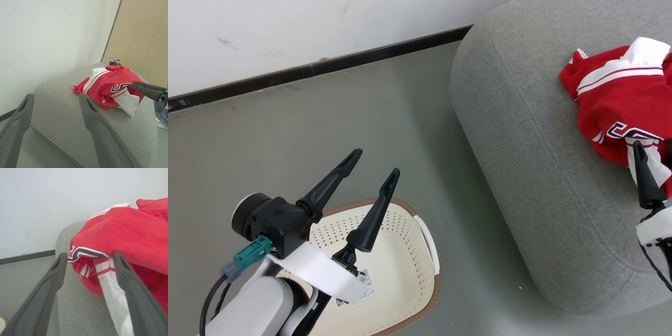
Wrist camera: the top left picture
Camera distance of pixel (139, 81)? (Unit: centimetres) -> 40.8 centimeters
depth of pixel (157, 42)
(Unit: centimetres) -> 135.6 centimeters
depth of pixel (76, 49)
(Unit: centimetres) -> 128.4 centimeters
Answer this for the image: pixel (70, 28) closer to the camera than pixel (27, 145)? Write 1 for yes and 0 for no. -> 0
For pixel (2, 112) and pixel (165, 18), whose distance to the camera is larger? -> Pixel (165, 18)
